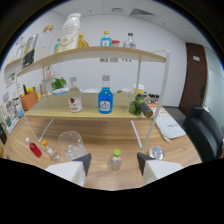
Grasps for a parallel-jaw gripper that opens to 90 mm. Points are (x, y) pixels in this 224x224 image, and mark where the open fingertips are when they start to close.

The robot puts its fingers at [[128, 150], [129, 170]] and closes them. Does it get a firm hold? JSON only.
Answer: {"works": false, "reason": "misses"}

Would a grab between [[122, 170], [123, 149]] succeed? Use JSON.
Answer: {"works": false, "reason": "slips"}

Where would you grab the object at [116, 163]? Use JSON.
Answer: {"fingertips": [[105, 164], [124, 151]]}

